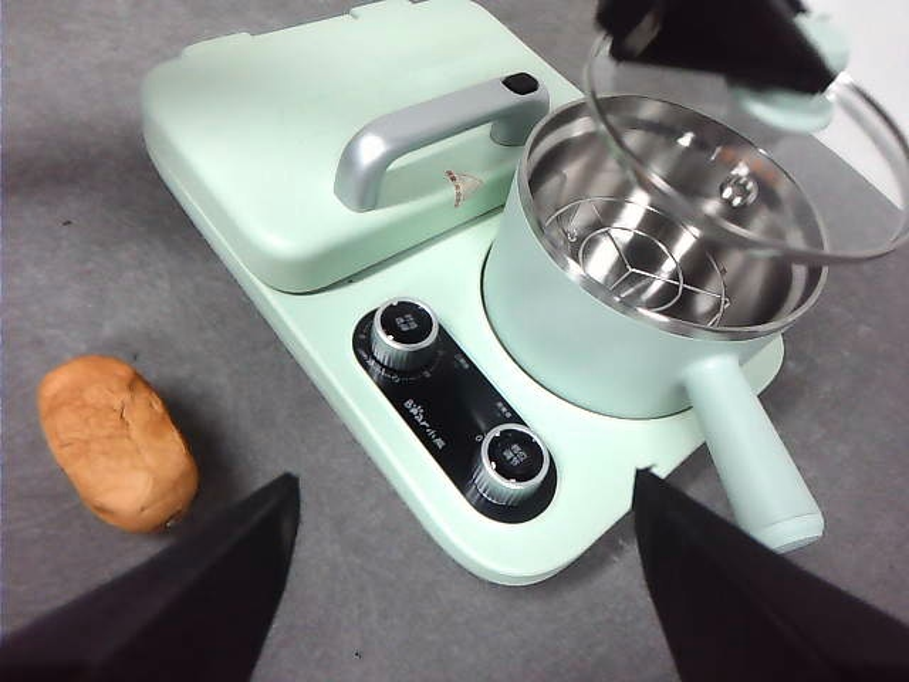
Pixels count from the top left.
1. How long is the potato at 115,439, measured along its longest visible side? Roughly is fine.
My estimate is 4 in.
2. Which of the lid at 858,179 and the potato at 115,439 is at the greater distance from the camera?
I'd go with the lid.
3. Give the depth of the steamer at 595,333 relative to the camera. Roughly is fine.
Roughly 12 in from the viewpoint.
